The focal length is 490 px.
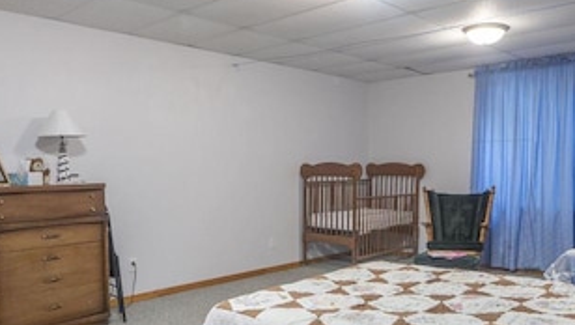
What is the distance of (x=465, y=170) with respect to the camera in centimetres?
547

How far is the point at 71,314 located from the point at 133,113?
5.46 feet

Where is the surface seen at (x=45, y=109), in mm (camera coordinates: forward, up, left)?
(3626, 381, 1769)

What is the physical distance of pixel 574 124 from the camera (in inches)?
182

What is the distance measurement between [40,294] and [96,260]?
16.5 inches

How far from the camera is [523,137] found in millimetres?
4967

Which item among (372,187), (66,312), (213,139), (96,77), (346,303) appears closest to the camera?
(346,303)

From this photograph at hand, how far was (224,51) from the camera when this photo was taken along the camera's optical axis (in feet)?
15.3

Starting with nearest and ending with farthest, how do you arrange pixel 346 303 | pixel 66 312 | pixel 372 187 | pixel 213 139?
pixel 346 303
pixel 66 312
pixel 213 139
pixel 372 187

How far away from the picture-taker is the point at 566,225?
462 centimetres

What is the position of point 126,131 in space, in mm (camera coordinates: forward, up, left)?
(4048, 243, 1323)

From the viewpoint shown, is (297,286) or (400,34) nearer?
(297,286)

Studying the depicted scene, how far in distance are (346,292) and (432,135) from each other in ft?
12.7

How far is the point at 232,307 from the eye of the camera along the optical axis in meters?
2.03

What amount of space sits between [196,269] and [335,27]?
247cm

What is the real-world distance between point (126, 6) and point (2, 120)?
1.17 meters

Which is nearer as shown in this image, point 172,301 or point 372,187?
point 172,301

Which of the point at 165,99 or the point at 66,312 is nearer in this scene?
the point at 66,312

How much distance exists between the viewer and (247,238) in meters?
4.99

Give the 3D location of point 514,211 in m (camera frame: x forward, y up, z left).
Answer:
(4.97, -0.51, -2.30)

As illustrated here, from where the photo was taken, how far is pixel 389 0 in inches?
127

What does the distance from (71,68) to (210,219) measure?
1781 millimetres

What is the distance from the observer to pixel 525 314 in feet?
6.04
